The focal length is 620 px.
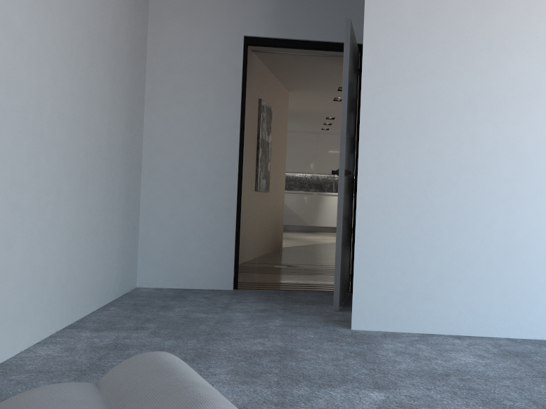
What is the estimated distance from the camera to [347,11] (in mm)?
5110

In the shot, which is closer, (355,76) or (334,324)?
(334,324)

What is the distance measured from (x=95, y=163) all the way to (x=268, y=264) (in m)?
3.60

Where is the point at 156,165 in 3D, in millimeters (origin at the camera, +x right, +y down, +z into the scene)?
(-930, -314, 5166)

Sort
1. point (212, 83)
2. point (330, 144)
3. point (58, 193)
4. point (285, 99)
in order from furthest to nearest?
point (330, 144) > point (285, 99) > point (212, 83) > point (58, 193)

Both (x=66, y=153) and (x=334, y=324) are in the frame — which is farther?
(x=334, y=324)

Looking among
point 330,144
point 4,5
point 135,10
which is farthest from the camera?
point 330,144

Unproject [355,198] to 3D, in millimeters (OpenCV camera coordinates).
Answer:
(695, -47, 5144)

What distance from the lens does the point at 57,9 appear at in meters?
3.27

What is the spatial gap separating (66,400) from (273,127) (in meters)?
7.71

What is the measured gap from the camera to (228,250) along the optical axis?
515cm

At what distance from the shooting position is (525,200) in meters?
3.45

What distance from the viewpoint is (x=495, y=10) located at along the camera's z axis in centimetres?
349

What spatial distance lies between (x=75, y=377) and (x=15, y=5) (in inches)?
62.5

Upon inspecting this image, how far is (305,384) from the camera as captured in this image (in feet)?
8.33

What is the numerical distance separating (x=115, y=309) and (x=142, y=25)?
87.8 inches

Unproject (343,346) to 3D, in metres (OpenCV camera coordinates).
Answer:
(0.37, 0.74, 3.22)

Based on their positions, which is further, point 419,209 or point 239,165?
point 239,165

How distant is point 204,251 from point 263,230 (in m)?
3.30

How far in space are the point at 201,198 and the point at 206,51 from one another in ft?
3.93

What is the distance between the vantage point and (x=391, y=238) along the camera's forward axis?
11.8 feet

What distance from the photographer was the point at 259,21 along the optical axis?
5134 mm

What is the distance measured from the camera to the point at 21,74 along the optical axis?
290cm
